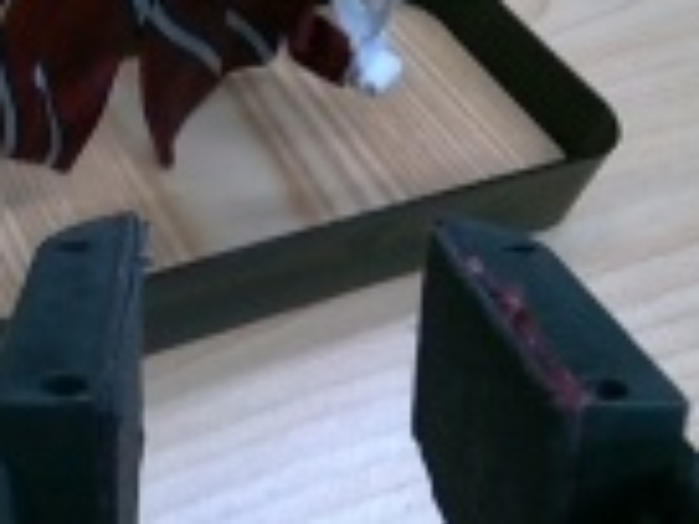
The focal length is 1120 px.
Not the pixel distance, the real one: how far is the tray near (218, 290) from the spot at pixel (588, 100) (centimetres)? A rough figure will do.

about 13 centimetres

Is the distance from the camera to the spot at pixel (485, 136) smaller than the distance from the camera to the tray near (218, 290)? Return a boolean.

false

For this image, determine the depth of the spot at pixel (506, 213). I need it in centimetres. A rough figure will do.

about 30 centimetres

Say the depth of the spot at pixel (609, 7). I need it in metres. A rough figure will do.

about 0.41 metres

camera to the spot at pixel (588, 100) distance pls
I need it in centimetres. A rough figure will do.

about 32 centimetres

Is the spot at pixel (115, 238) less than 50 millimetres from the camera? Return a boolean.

false

